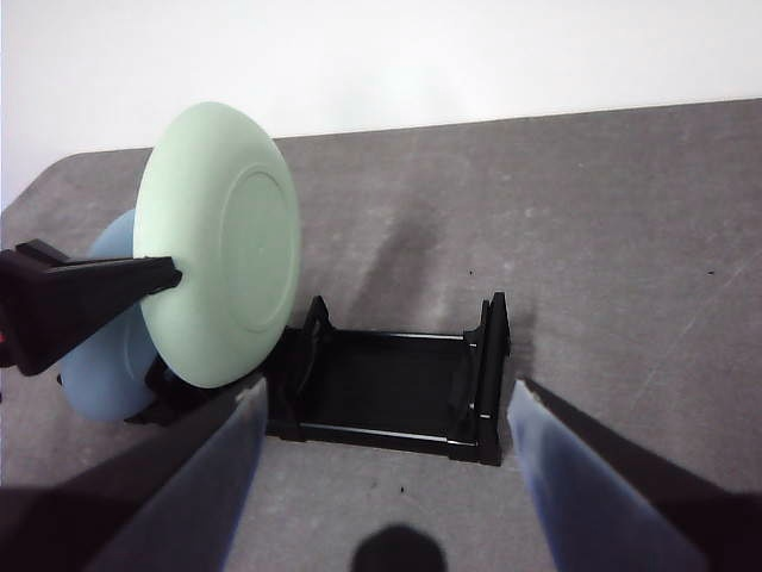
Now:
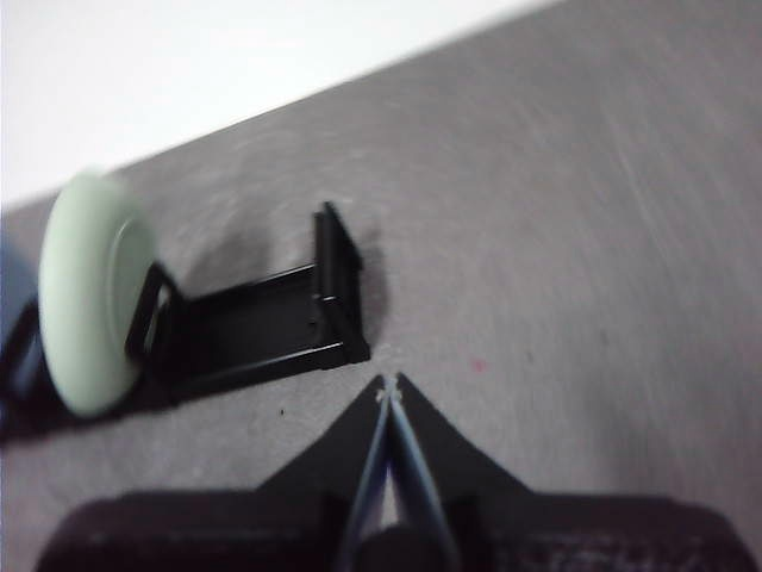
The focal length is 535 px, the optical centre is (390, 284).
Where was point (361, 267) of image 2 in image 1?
[508, 353]
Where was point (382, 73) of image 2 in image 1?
[575, 118]
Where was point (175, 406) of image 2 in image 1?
[302, 440]
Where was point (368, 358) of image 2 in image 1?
[498, 464]
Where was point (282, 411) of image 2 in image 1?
[403, 489]
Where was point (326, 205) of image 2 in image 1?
[499, 296]
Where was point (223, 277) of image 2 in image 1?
[368, 307]
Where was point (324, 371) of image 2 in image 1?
[450, 460]
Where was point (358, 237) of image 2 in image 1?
[512, 317]
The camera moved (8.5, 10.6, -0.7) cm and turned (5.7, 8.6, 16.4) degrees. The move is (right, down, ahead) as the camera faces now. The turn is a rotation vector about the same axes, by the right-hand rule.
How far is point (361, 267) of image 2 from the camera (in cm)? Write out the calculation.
Match in image 1: (508, 353)
Lens distortion: small
With the camera's turn undone = (508, 353) rotated by (-5.7, -8.6, -16.4) degrees = (450, 380)
Shift in y = 380 − 267 = 113 px
Pixels from centre = 380 − 284 = 96 px
Depth = (focal length × move down − pixels from centre × move ahead) / shift = (535 × 10.6 − 96 × (-0.7)) / 113 = (5671 − (-67.2)) / 113 = 5738.2 / 113 = 50.8 cm
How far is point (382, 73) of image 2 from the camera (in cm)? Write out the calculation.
Match in image 1: (575, 118)
Lens distortion: small
With the camera's turn undone = (575, 118) rotated by (-5.7, -8.6, -16.4) degrees = (443, 147)
Shift in y = 147 − 73 = 74 px
Pixels from centre = 147 − 284 = -137 px
Depth = (focal length × move down − pixels from centre × move ahead) / shift = (535 × 10.6 − (-137) × (-0.7)) / 74 = (5671 − 95.9) / 74 = 5575.1 / 74 = 75.3 cm
